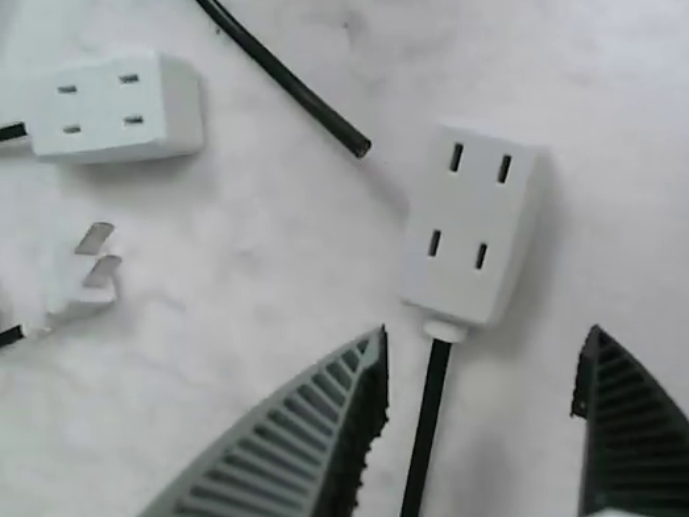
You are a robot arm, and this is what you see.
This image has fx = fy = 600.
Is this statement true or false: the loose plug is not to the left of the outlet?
False.

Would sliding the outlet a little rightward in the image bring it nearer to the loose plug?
No.

